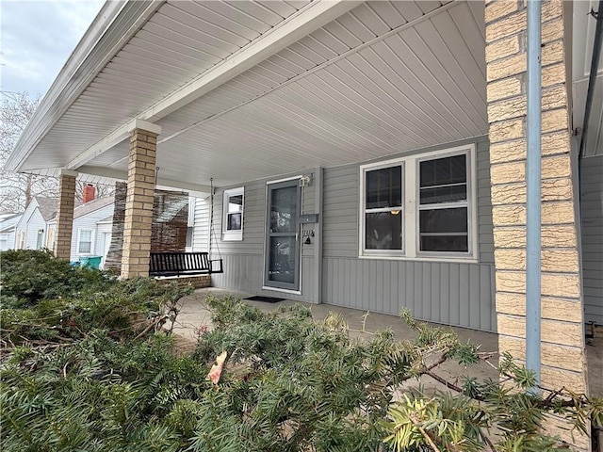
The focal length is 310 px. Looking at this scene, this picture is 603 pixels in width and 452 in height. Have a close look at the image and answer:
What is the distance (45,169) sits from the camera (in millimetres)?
6613

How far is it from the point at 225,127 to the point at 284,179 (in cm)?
258

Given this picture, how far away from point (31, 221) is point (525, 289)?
761 inches

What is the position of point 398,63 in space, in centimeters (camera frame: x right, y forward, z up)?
(81, 260, 136)

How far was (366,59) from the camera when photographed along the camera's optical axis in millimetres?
2568

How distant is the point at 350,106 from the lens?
3.46m

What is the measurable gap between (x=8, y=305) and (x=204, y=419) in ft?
5.93

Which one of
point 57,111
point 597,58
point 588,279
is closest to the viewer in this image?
point 597,58

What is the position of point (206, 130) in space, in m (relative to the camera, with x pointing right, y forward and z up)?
(-1.32, 4.35, 1.33)

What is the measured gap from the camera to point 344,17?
6.91 ft

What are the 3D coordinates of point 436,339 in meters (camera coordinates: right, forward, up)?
(0.45, 1.03, -0.38)

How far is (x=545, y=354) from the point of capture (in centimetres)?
100

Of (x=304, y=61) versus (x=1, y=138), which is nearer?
(x=304, y=61)

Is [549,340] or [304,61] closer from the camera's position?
[549,340]

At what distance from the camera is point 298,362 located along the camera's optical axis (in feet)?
3.48

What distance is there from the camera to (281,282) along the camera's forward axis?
6.62 meters

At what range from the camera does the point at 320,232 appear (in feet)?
19.5

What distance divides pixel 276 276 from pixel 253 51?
5030 mm

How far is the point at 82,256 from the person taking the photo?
12.8m

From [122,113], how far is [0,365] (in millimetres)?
3453

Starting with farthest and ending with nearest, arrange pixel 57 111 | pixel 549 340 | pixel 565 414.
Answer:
pixel 57 111, pixel 549 340, pixel 565 414

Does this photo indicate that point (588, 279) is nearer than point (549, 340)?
No

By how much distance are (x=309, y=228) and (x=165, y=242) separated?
13.2 ft
